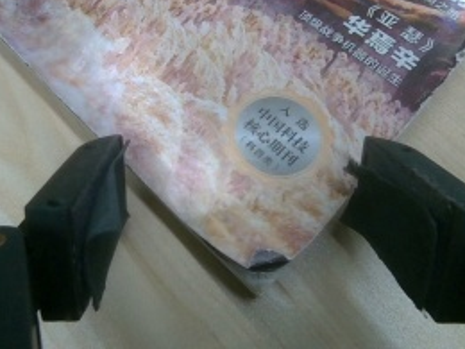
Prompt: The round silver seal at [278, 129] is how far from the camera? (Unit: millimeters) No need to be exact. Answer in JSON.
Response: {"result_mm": 96}

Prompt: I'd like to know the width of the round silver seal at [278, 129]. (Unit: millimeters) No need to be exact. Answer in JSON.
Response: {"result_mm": 21}

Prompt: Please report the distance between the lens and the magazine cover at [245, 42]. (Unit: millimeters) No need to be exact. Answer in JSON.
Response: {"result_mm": 106}

